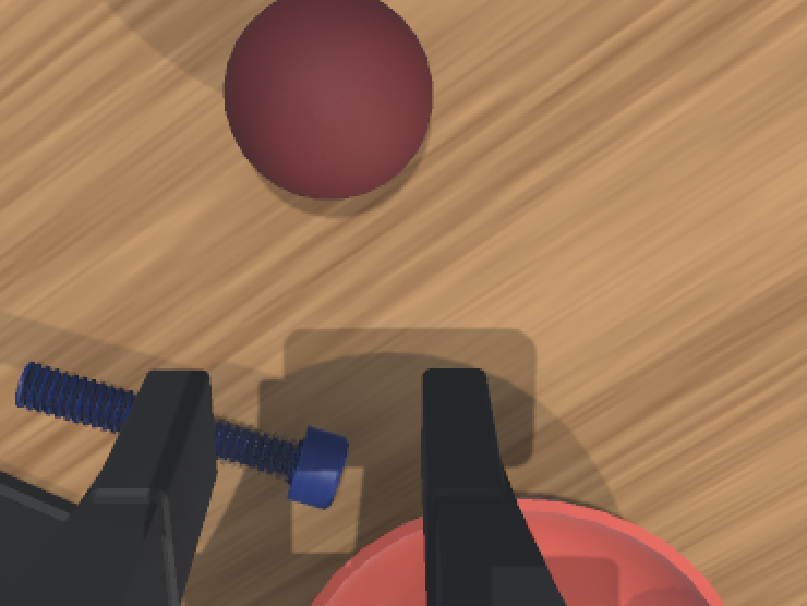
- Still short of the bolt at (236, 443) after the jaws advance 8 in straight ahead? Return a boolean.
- false
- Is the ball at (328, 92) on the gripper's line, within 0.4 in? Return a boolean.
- false
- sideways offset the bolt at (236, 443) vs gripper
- left 1.1 in
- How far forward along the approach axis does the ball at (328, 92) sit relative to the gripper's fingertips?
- about 3.4 in
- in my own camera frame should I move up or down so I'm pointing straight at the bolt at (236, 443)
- down
